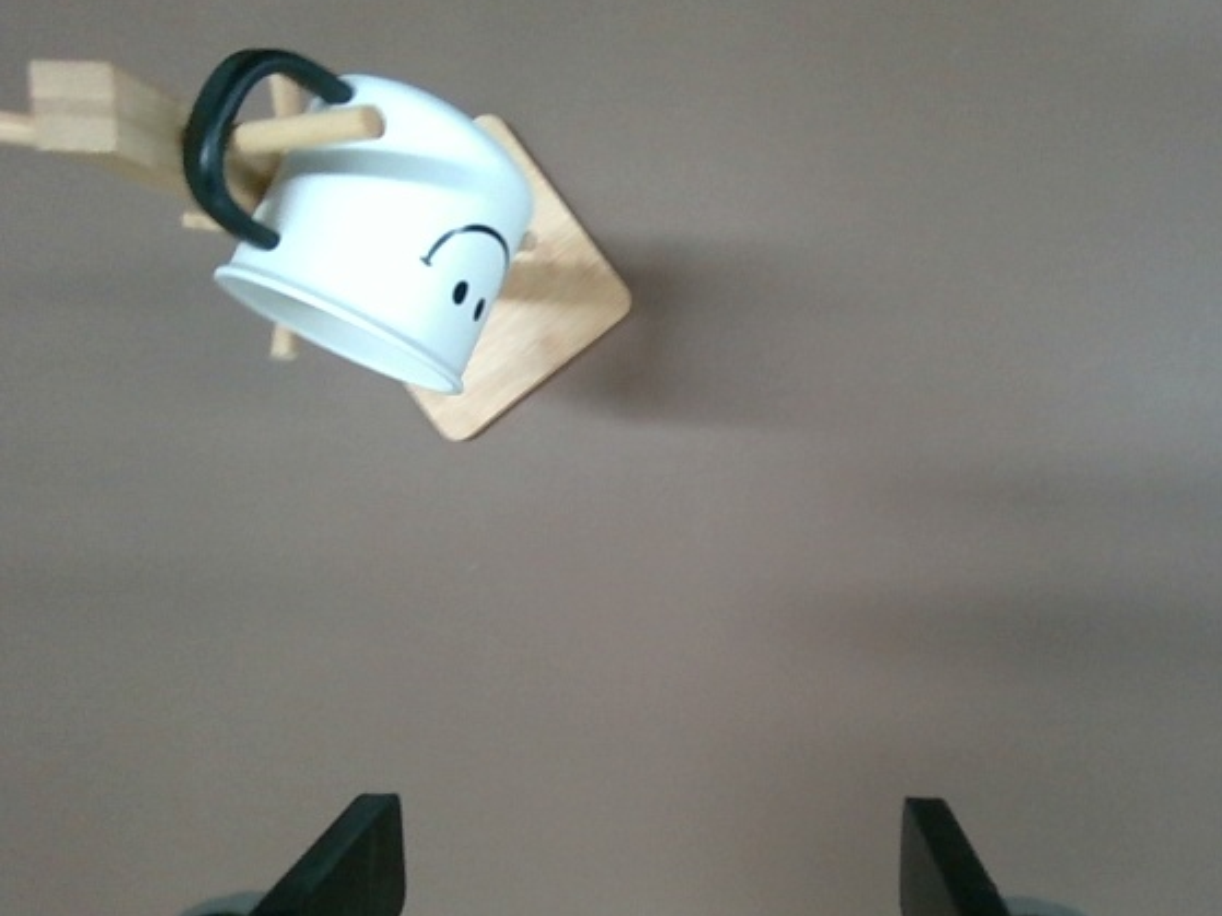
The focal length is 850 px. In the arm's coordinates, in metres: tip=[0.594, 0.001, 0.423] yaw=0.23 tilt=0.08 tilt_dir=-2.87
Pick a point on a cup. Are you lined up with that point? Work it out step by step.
Cup: at (377, 250)
Going straight down, the gripper lands at: (743, 555)
Offset right in the image ≈ -0.107 m
Offset up in the image ≈ 0.144 m
Image right, in the arm's axes = (cos(yaw), sin(yaw)) = (cos(0.23), sin(0.23)) = (0.974, 0.228)
Image up, in the arm's axes = (-sin(yaw), cos(yaw)) = (-0.228, 0.974)
Move = offset right × image right + offset up × image up = -0.107 × (0.974, 0.228) + 0.144 × (-0.228, 0.974) = (-0.137, 0.116) m
Goal = tip + move = (0.594, 0.001) + (-0.137, 0.116) = (0.457, 0.117) m
Length of the move = √((-0.137)² + 0.116²) = 0.180 m
Lined up (within 0.02 m)? 0.180 ≥ 0.02, so no
